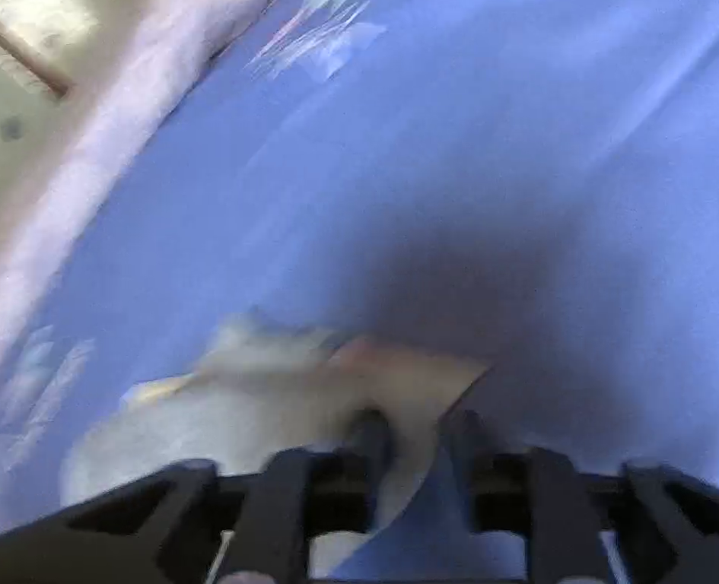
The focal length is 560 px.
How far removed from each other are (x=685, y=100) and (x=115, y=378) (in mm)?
375

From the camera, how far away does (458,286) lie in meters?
0.196

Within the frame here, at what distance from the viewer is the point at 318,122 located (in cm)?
35.4

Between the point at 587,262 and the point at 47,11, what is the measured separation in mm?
2074

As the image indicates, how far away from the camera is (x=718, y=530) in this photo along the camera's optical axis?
0.211 feet

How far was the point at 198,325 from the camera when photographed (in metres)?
0.323

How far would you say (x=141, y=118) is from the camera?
68.0 centimetres

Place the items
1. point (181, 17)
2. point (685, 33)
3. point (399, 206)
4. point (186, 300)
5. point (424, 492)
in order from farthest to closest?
point (181, 17) > point (186, 300) > point (399, 206) > point (685, 33) > point (424, 492)

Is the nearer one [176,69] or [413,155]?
[413,155]

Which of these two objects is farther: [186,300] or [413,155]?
[186,300]

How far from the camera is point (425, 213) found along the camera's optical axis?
0.753 feet

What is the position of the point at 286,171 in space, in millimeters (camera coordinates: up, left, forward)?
(74, 46, 348)

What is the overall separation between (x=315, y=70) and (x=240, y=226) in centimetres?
14.6

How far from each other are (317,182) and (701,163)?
0.678ft

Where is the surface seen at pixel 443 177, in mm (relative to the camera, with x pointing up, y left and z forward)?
(48, -35, 233)

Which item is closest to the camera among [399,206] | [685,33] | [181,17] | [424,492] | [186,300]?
[424,492]

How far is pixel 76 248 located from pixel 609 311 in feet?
2.285

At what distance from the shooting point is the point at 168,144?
1.975 feet

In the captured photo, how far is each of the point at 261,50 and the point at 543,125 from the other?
438 millimetres

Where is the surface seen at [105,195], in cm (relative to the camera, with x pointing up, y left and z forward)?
(12.6, 33.7, 69.4)

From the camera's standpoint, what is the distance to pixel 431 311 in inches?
7.81

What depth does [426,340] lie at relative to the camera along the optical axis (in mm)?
193

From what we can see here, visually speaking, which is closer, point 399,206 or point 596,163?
point 596,163
